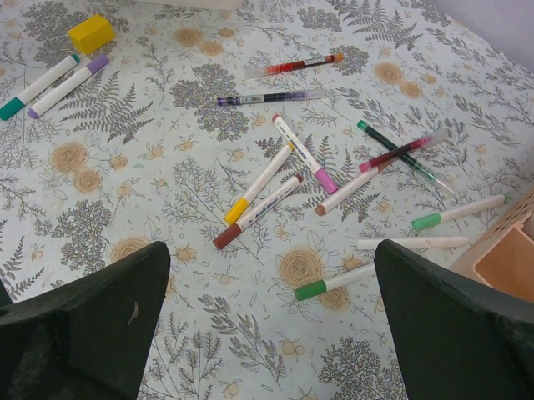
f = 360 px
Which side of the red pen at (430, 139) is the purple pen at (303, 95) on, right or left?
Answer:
left
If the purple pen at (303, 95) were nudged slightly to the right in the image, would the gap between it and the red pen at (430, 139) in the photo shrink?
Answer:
yes
